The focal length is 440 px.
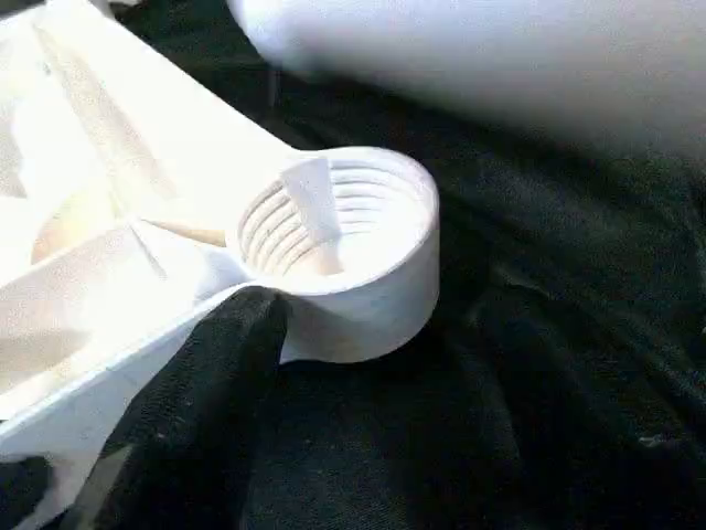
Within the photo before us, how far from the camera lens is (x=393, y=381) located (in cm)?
15.4

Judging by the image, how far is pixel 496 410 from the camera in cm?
14.0

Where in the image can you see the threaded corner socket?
(337, 220)
